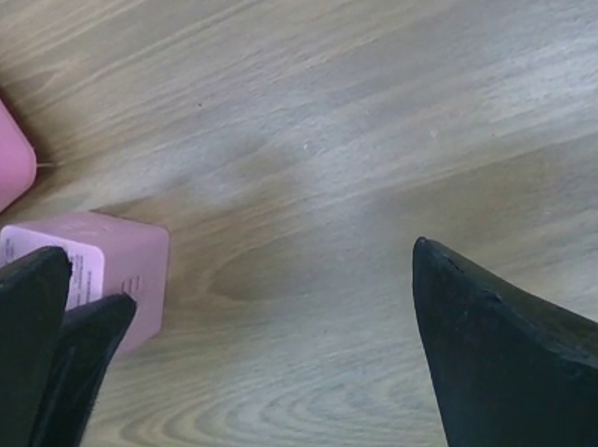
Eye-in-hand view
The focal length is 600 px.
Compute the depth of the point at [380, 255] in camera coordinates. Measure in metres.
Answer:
0.269 m, roughly.
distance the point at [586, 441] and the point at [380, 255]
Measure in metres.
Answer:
0.196 m
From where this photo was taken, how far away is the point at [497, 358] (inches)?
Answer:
It's 3.9 in away.
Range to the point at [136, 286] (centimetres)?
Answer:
The point at [136, 286] sits about 27.8 cm away.
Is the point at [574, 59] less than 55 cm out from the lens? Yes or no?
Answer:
Yes.
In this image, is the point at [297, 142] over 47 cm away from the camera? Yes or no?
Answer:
No.
